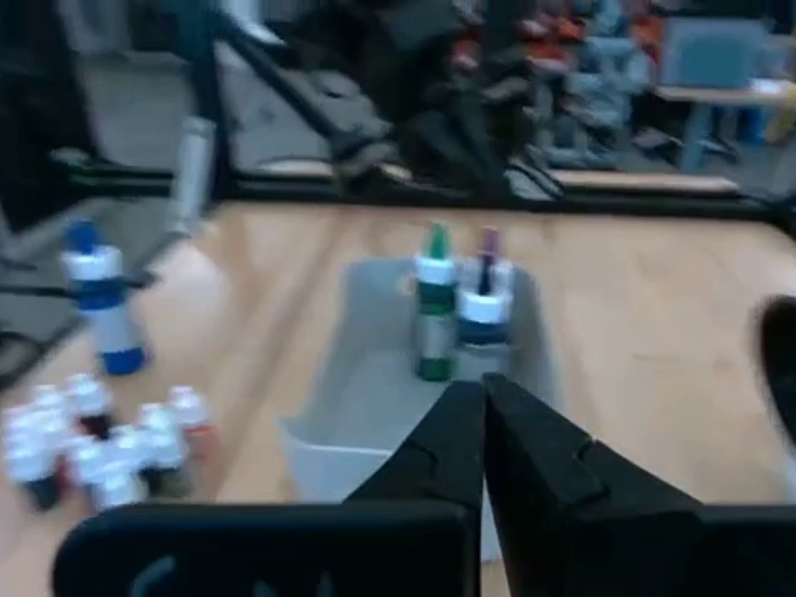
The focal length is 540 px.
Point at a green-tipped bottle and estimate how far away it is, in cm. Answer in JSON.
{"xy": [435, 264], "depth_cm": 35.5}
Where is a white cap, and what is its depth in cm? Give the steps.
Pixel: (184, 398)
Opposite edges: (181, 387), (194, 425)
Apparent size = sqrt((194 - 181)^2 + (425 - 387)^2) = 40 px
True size ≈ 2.4 cm
Depth = focal length * true size / apparent size = 540 * 2.4 / 40 = 32.4 cm
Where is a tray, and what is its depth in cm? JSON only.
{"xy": [368, 405], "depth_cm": 37.9}
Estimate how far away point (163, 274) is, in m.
0.545
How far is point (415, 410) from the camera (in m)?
0.375
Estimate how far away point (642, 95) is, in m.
2.098
